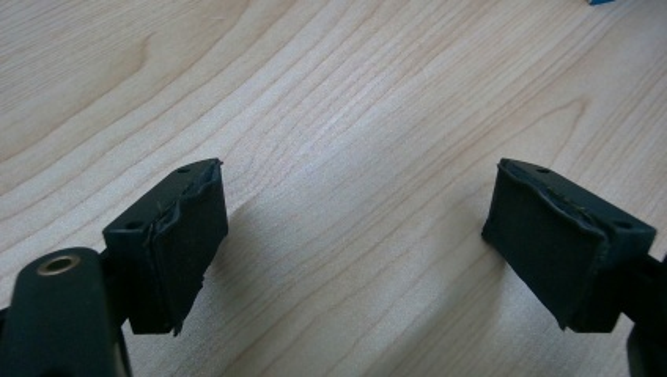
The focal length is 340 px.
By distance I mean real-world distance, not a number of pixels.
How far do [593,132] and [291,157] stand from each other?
103 millimetres

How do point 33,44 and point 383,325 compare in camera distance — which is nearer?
point 383,325

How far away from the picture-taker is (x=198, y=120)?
4.60 inches

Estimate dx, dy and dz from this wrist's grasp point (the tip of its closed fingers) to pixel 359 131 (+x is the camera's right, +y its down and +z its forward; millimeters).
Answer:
(-1, -21, 4)

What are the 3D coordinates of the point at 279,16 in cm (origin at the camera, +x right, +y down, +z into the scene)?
(-2.2, -7.0, 13.7)

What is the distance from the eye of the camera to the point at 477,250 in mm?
99

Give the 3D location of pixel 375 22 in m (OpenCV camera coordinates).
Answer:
(0.017, -0.067, 0.136)

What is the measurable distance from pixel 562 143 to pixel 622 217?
0.065m

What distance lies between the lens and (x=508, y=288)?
95mm

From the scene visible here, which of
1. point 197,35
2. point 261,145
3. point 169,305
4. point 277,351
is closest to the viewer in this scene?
point 169,305

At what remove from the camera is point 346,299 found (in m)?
0.093

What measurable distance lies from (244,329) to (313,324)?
18mm

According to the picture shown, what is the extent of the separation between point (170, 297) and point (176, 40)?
0.108 m

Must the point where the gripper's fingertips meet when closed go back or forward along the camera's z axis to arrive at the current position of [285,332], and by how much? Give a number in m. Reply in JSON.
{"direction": "back", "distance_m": 0.022}

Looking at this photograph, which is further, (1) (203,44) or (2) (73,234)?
(1) (203,44)

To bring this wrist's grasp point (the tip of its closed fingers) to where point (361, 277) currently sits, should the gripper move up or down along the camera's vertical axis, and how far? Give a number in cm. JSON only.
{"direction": "down", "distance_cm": 2.3}

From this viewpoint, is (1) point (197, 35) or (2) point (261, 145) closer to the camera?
(2) point (261, 145)

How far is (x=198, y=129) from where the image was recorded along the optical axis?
4.54 inches

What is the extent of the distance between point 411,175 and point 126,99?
4.04 inches

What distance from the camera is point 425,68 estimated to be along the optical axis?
0.127 m

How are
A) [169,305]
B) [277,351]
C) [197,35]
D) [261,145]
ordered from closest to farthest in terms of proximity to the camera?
[169,305]
[277,351]
[261,145]
[197,35]

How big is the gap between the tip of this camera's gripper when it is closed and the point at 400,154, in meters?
0.018

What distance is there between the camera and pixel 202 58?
128mm

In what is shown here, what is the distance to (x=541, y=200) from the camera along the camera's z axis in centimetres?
6.9

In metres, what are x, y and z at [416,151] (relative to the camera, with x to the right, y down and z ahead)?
(0.027, -0.012, 0.112)

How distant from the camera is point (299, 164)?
0.110 m

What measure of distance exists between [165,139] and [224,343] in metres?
0.068
